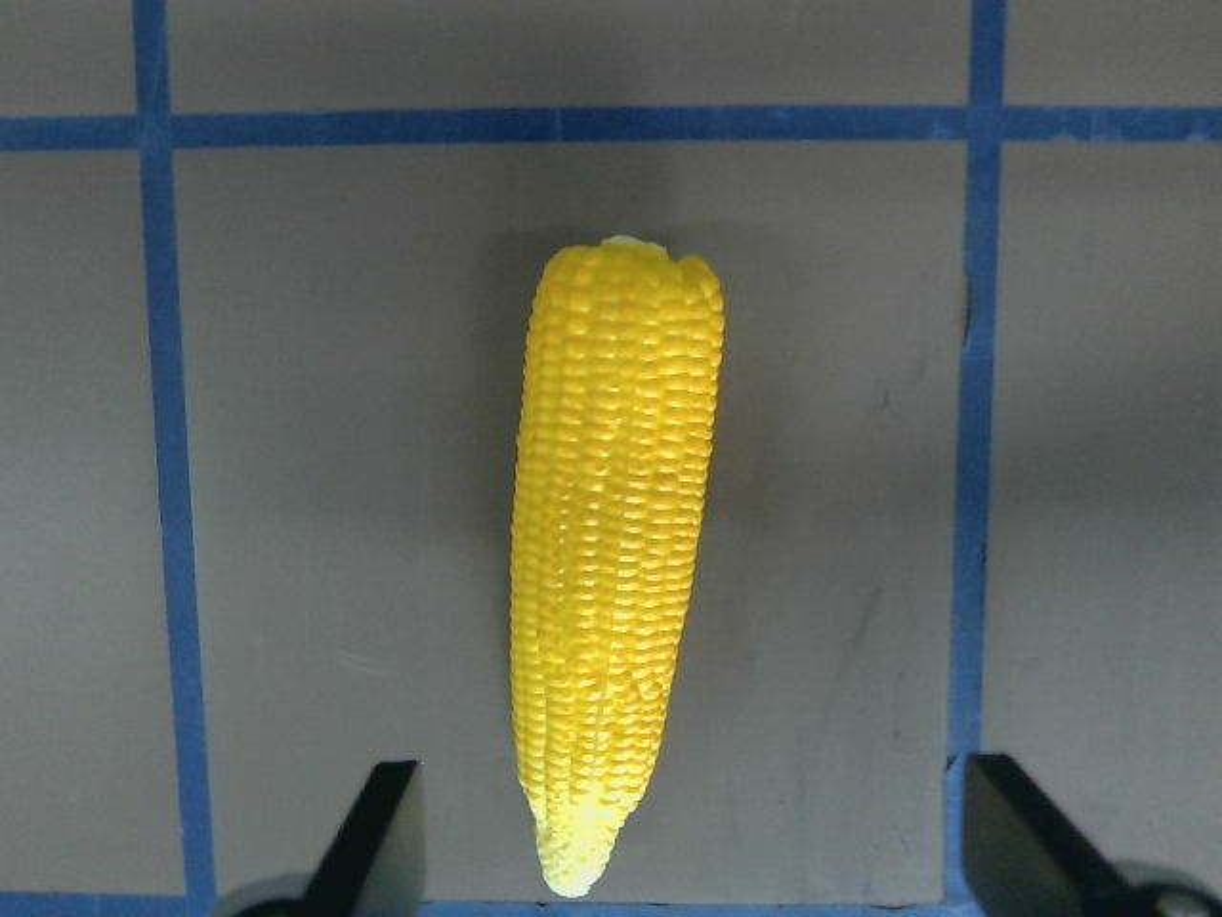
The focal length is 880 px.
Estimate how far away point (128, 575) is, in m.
0.268
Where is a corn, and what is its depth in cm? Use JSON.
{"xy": [625, 319], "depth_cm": 21.3}
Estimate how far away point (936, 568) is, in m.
0.262
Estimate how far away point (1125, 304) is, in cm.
25.3
